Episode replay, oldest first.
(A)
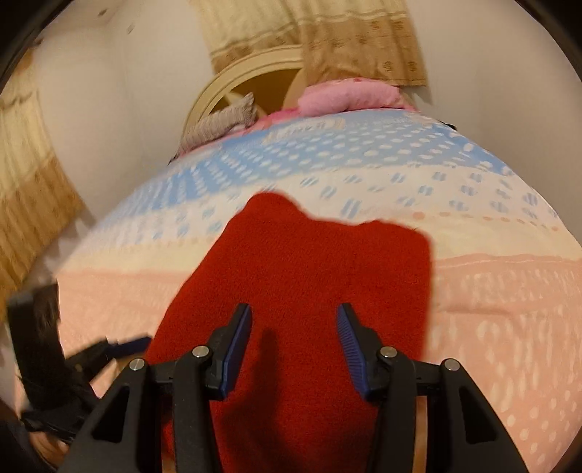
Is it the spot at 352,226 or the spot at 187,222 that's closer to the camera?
spot at 352,226

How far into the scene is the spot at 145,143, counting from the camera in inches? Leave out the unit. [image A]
69.6

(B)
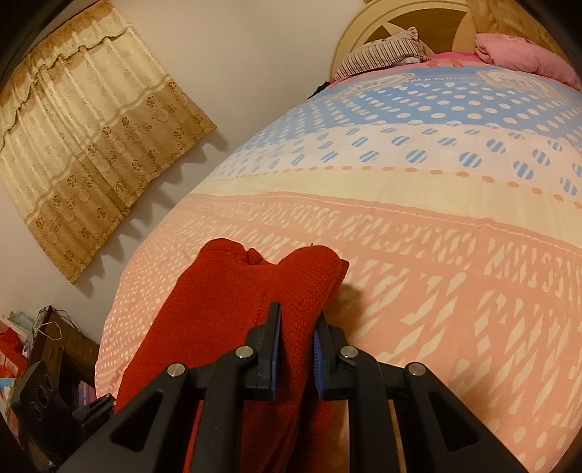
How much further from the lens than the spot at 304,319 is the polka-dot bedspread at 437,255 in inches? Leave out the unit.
2.1

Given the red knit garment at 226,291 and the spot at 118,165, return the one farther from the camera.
spot at 118,165

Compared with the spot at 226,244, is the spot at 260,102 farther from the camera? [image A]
Yes.

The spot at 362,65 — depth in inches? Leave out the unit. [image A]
40.6

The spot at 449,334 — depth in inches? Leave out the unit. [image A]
4.9

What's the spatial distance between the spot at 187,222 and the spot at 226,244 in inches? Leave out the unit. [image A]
8.8

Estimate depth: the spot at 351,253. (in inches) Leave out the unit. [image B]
7.6

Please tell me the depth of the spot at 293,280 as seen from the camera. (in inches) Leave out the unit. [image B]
4.7

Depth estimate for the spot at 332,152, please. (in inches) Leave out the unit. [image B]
13.5

